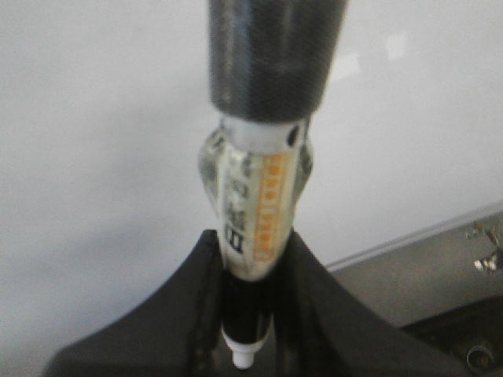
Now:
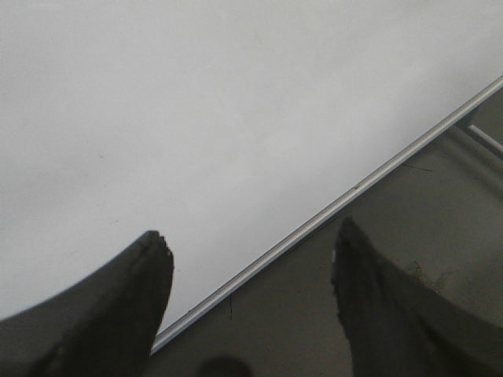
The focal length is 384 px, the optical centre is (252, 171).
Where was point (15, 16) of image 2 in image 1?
out of view
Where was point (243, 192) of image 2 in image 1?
[405, 179]
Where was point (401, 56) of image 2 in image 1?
out of view
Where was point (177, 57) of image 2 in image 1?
out of view
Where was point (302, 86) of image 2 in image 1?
out of view
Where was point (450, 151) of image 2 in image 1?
out of view
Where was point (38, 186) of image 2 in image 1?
[136, 137]
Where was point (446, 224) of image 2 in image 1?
out of view
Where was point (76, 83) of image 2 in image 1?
out of view
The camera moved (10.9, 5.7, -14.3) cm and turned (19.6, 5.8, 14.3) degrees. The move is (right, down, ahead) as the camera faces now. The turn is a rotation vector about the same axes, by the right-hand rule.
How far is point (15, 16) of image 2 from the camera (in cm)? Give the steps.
In image 1: out of view, so can't triangulate
Depth by eye ≈ 29.2 cm
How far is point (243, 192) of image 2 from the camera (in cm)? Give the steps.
In image 1: (405, 179)
Lens distortion: small
Corrected for the turn = (405, 179) rotated by (-19.6, -5.8, -14.3) degrees = (382, 277)
Disparity in x = 382 - 243 = 139 px
Pixels from centre = 382 - 252 = 130 px
Depth = (focal length * move right - pixels from centre * move ahead) / disparity = (384 * 10.9 - 130 * (-14.3)) / 139 = (4185.6 - (-1859)) / 139 = 6044.6 / 139 = 43.5 cm
